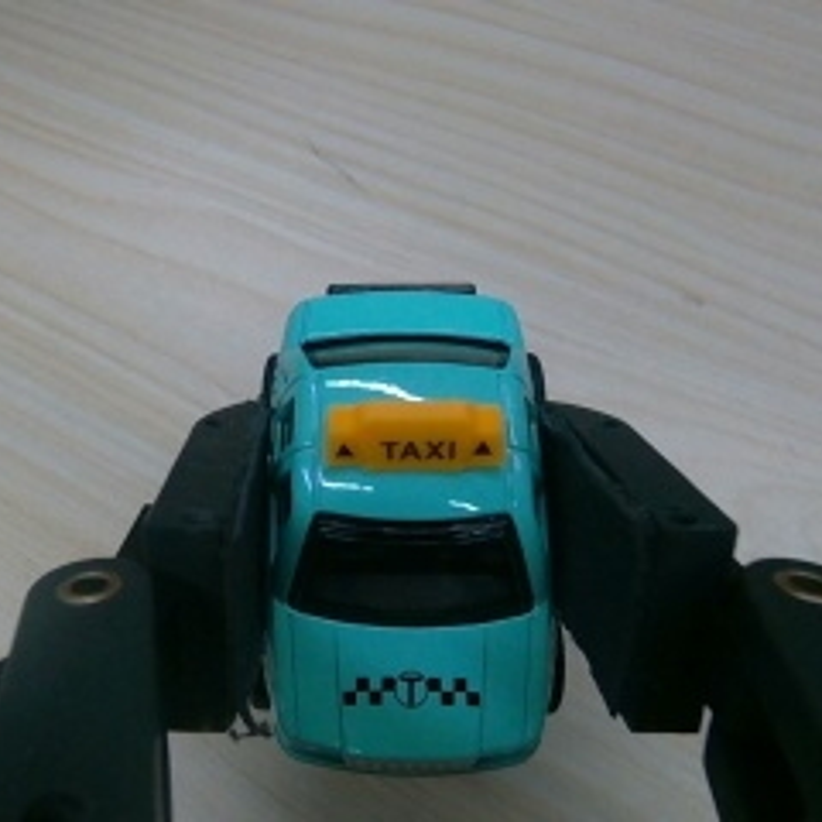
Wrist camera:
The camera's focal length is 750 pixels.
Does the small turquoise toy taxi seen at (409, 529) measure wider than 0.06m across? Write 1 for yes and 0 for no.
0
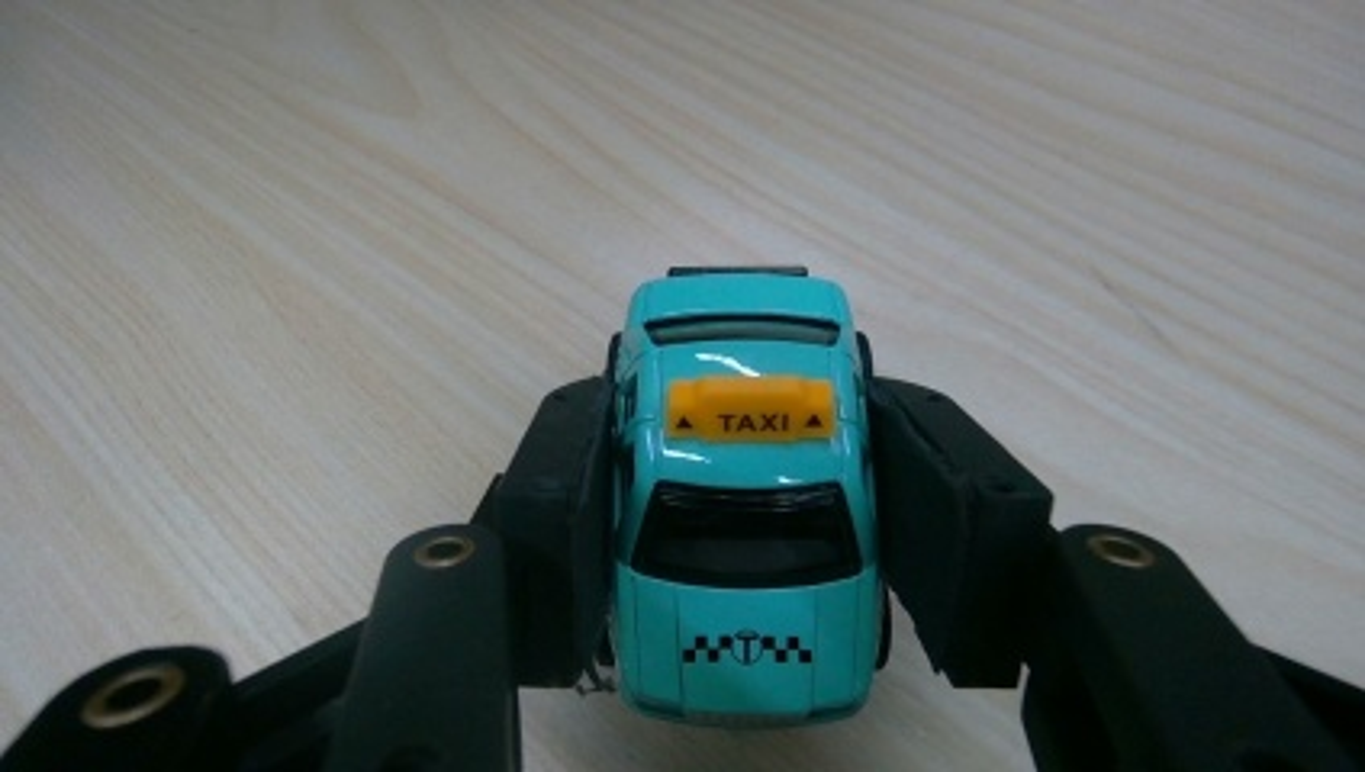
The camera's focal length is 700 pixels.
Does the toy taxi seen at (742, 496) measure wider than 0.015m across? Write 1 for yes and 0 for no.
1
